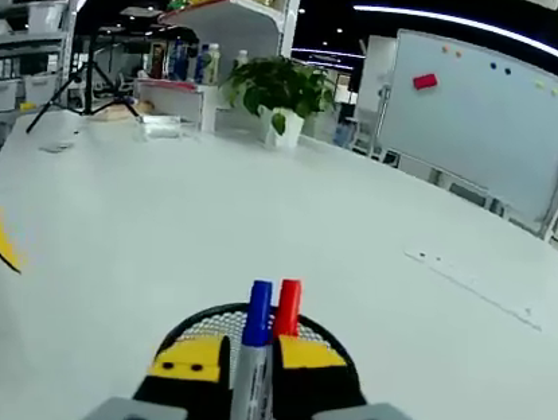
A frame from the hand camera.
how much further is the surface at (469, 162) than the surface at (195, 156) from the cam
~32 centimetres
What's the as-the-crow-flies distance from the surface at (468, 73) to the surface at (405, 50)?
~31 centimetres
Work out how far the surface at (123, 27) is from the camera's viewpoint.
~476 centimetres
